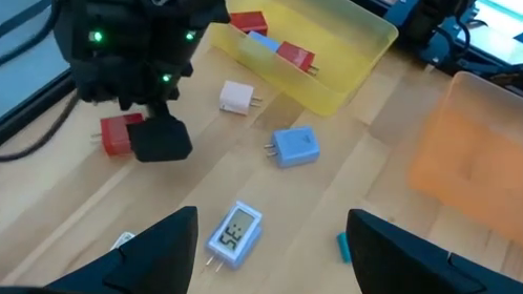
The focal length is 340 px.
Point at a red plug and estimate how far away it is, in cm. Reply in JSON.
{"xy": [249, 21], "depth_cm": 55.7}
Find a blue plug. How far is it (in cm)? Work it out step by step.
Position in the image: (293, 145)
Endpoints: (272, 150), (316, 142)
Span in pixels = sqrt((316 - 272)^2 + (150 - 142)^2) = 45 px
Physical span: about 6.1 cm
Depth = focal length * physical span / span in pixels = 340 * 6.1 / 45 = 46.1 cm
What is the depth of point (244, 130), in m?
0.493
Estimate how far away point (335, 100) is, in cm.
47.5
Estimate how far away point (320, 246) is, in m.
0.422
